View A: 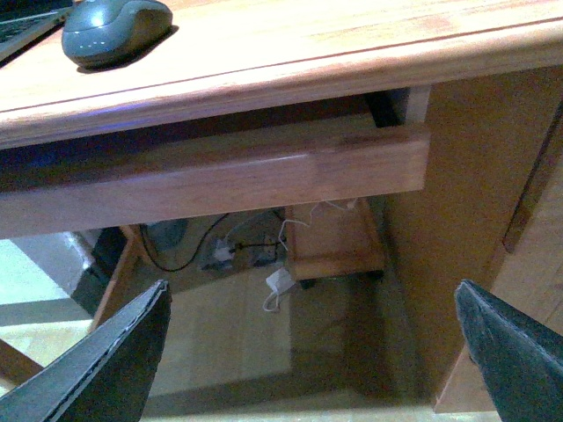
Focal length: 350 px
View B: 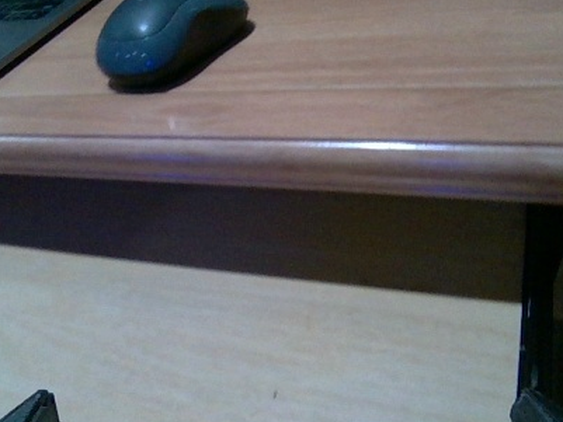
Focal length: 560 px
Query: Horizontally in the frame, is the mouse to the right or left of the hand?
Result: left
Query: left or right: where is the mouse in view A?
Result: left
